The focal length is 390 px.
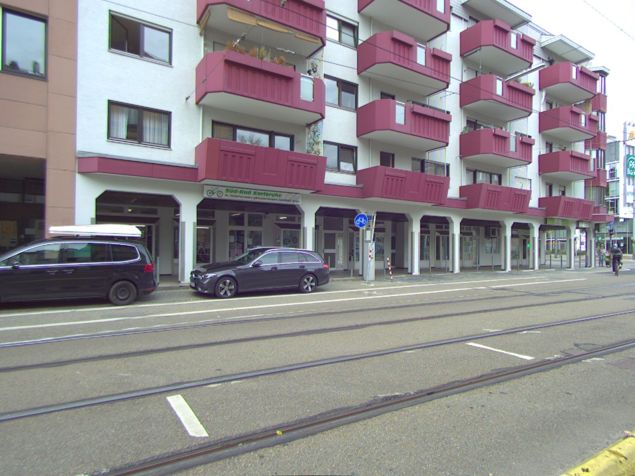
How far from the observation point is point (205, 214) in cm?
1807

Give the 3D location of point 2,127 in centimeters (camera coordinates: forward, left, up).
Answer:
(1086, 877, 297)

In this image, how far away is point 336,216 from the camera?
22.5 meters

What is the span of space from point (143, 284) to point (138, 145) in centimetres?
486

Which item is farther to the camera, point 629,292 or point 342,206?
point 342,206

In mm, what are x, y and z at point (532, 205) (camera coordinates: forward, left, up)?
(25375, -13933, 2008)

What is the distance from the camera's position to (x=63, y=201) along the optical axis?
460 inches

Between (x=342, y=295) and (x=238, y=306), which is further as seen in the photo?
(x=342, y=295)

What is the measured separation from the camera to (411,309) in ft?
28.7

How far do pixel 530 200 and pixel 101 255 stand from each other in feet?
83.8

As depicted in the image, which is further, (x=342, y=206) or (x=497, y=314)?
(x=342, y=206)

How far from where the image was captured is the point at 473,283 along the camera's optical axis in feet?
49.2

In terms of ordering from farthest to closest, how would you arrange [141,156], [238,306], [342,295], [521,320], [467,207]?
[467,207]
[141,156]
[342,295]
[238,306]
[521,320]

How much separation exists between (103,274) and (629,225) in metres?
75.9

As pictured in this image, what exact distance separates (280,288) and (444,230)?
1694 cm

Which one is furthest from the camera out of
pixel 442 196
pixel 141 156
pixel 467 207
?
pixel 467 207

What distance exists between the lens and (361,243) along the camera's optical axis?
59.0 ft

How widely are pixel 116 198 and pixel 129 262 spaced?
690 cm

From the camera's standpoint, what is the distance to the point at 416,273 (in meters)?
19.4

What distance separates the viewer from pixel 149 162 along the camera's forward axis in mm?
12560

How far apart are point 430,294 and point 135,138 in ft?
34.9

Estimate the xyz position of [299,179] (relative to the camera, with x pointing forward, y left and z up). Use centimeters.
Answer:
(1477, 67, 214)

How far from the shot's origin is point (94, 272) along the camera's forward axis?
32.5ft
